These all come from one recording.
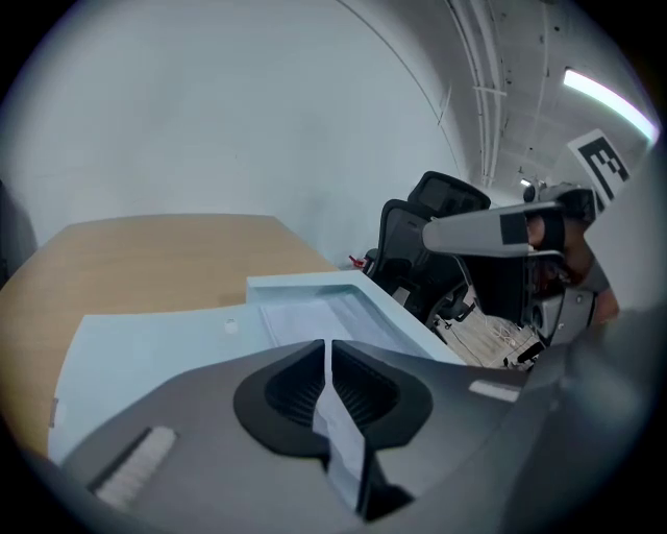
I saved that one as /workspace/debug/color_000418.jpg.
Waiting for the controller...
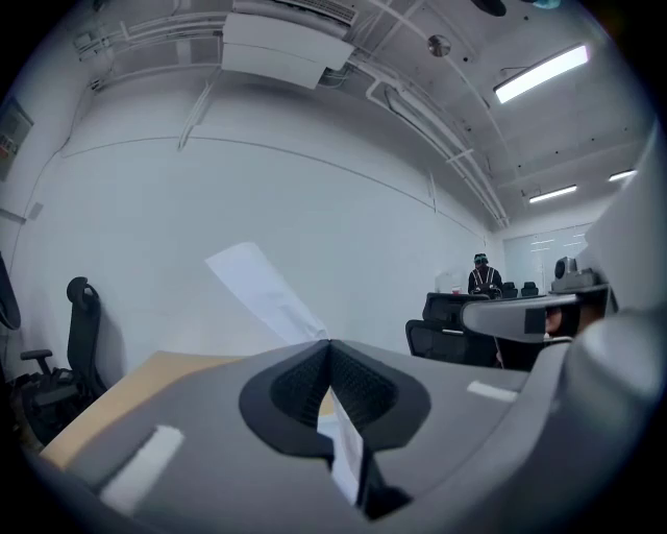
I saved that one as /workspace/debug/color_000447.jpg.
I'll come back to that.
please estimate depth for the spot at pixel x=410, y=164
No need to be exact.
It's roughly 68 inches from the lens.
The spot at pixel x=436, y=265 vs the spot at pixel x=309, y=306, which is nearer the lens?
the spot at pixel x=309, y=306
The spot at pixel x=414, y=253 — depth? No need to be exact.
The depth is 61 inches.
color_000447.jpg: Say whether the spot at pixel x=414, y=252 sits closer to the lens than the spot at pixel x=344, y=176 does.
no
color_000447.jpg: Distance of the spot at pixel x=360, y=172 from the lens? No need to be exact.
About 51 inches from the camera.
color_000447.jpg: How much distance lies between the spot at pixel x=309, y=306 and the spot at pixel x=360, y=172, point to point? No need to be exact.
Just about 48 inches.
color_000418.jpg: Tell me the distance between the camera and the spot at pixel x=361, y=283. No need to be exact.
Close to 13 inches.
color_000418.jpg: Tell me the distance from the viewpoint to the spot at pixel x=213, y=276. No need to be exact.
Depth: 12 inches.
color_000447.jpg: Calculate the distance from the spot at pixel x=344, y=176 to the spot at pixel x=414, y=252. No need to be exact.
41 inches or so.
